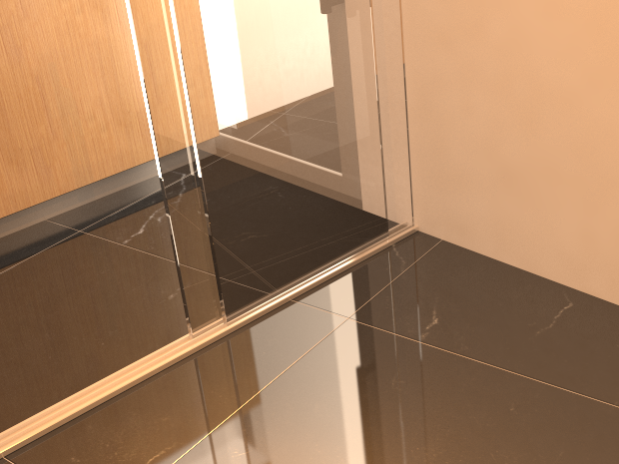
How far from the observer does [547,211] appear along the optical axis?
2.78m

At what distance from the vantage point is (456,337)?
8.68 ft

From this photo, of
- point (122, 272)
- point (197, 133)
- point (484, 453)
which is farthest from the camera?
point (122, 272)

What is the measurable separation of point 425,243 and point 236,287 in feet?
2.55

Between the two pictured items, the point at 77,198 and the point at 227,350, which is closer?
the point at 227,350

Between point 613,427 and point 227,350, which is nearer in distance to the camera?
point 613,427

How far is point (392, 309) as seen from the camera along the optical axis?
2815 mm

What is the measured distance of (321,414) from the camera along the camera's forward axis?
94.1 inches

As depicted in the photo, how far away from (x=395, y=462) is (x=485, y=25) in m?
1.33

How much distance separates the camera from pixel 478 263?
302cm

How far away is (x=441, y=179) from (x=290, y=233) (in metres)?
0.60

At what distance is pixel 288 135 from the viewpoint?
2731 millimetres

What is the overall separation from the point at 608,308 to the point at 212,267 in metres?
1.21

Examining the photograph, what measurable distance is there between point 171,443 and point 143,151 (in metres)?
1.81

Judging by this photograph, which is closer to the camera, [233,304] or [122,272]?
[233,304]

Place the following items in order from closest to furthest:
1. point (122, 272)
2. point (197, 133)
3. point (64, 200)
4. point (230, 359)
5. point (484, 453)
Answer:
point (484, 453), point (197, 133), point (230, 359), point (122, 272), point (64, 200)

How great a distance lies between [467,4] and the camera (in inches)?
107

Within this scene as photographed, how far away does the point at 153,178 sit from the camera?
3.99 m

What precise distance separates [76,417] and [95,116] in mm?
1563

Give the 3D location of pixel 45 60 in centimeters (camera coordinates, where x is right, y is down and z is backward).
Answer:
(-104, -68, -344)

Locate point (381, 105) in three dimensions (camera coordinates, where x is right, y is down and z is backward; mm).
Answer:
(243, -427, -2974)

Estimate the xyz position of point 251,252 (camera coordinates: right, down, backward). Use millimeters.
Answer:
(-183, 65, -2766)

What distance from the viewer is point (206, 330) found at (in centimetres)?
278
